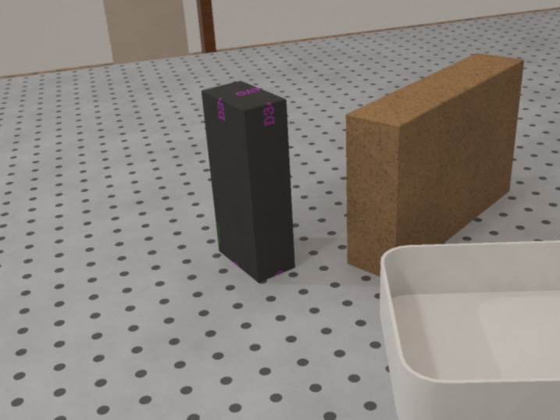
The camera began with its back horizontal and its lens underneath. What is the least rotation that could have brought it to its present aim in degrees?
63 degrees
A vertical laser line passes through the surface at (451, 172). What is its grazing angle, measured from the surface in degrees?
0 degrees
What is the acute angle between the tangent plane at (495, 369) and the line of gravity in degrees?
90 degrees
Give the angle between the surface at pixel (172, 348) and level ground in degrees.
0 degrees
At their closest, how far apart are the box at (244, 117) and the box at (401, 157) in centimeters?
4.0 cm
